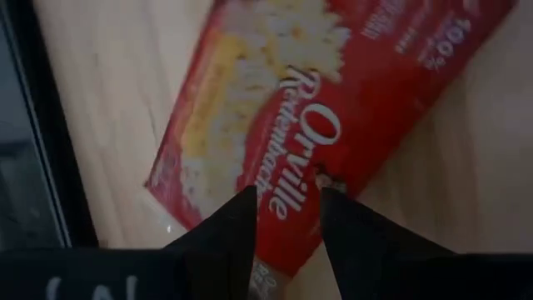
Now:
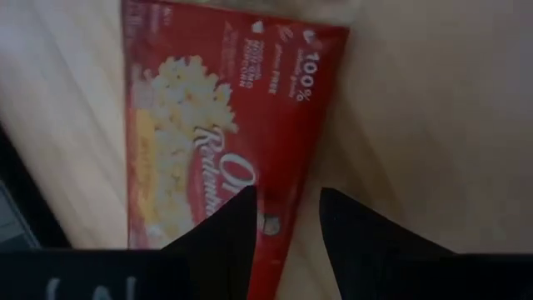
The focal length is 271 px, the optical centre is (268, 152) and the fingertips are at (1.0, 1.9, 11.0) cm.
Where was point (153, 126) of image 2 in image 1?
[238, 53]
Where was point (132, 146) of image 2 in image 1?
[201, 69]
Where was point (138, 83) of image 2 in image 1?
[235, 3]
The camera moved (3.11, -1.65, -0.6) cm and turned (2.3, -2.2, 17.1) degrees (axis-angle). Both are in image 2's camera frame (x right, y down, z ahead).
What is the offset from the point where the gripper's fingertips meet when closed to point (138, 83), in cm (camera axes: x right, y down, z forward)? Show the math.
Same point in image 1: (235, 3)
Lens distortion: small
With the camera's turn undone = (235, 3) rotated by (-2.3, 2.2, -17.1) degrees = (206, 32)
Shift in x = 206 - 138 = 68 px
Pixels from centre = 206 - 268 = -62 px
Depth = (focal length * move right - pixels from centre * move ahead) / shift = (271 * 3.11 - (-62) * (-0.6)) / 68 = (842.81 - 37.2) / 68 = 805.61 / 68 = 11.8 cm
Right of the camera = (x - centre x) * depth / focal length = (138 - 268) * 11.8 / 271 = -5.7 cm
Down from the camera = (y - centre y) * depth / focal length = (83 - 152) * 11.8 / 271 = -3.0 cm
From the fingertips = (right, down, depth) - fingertips = (-5.7, -3.0, 11.8) - (1.0, 1.9, 11.0) = (-6.7, -4.9, 0.8) cm
If I closed now, would that point be between the fingertips? no
